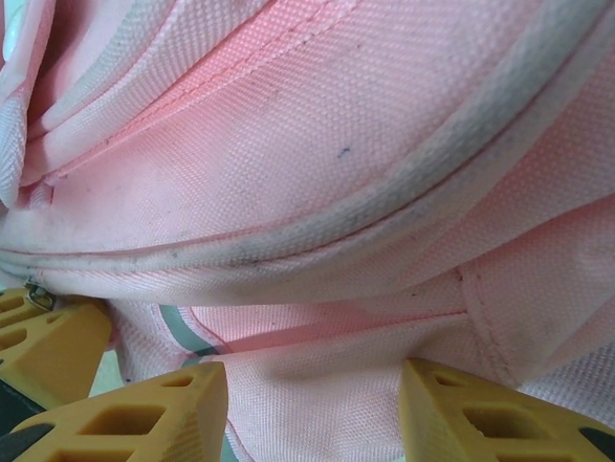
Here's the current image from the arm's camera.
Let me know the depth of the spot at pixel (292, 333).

About 97 mm

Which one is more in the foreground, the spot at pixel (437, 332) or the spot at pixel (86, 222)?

The spot at pixel (437, 332)

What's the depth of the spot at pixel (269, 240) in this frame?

About 73 mm

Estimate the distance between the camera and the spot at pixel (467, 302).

About 78 mm

